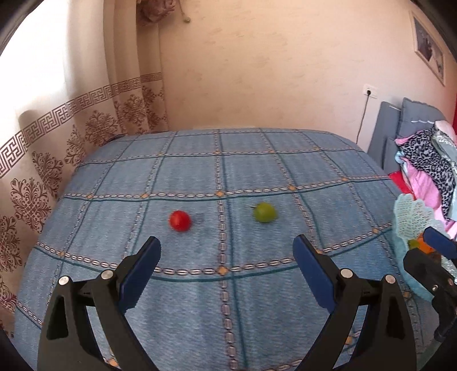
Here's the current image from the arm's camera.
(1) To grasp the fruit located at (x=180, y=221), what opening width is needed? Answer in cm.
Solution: 3.0 cm
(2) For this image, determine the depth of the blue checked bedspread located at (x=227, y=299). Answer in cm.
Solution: 15.9 cm
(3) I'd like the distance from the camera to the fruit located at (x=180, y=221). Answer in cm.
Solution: 21.7 cm
